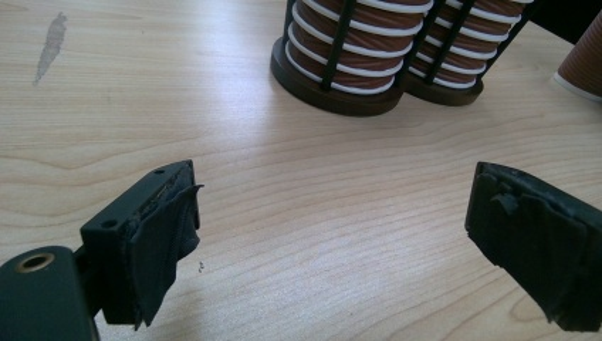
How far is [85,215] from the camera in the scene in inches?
4.90

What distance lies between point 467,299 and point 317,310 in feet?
0.231

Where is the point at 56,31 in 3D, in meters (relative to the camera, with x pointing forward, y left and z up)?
(0.208, 0.167, 0.095)

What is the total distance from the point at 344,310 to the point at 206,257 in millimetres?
59

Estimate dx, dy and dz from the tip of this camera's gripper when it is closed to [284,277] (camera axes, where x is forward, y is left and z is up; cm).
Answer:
(1.1, 1.6, -3.6)

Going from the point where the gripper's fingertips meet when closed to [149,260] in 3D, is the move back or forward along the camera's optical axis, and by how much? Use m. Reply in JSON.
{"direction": "back", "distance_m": 0.046}

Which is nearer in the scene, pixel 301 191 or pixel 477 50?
pixel 301 191

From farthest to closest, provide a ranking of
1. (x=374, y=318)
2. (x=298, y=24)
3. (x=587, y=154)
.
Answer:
(x=587, y=154) > (x=298, y=24) > (x=374, y=318)

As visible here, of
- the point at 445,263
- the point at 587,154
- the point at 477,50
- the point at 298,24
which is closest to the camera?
the point at 445,263

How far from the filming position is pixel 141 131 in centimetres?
16.3

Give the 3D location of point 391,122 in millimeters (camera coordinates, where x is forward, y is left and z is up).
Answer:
(224, -65, 35)

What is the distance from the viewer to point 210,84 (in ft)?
0.676

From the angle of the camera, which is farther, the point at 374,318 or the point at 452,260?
the point at 452,260

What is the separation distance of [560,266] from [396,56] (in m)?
0.165

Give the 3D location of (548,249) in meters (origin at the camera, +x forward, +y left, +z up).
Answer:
(0.068, -0.055, -0.018)

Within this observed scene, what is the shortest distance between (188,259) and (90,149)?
0.077 m

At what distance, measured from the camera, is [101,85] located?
0.594 ft

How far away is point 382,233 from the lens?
152 millimetres

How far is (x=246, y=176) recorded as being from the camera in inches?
6.21

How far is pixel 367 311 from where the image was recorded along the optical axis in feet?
0.402

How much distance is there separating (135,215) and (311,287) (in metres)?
0.082

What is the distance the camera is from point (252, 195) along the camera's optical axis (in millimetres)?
151

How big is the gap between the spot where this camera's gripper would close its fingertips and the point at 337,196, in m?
0.050

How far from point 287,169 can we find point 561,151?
239 millimetres

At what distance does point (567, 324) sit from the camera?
0.066 m

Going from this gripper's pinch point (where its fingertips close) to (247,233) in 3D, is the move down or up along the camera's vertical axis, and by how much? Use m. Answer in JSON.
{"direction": "down", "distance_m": 0.020}

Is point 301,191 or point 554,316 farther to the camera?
point 301,191
